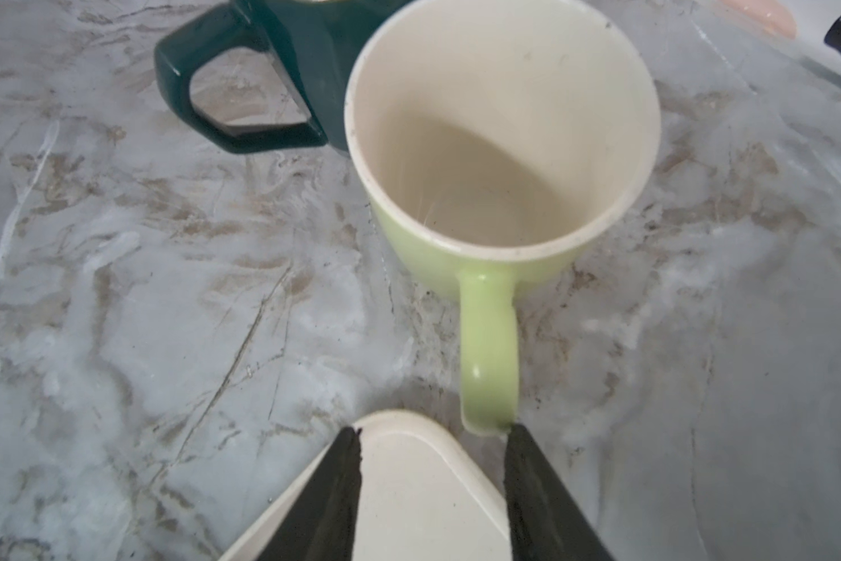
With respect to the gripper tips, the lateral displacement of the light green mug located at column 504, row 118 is 3 centimetres right.
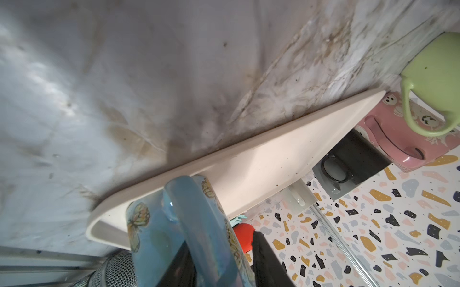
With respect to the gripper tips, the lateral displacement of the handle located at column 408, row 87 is 27 centimetres right.
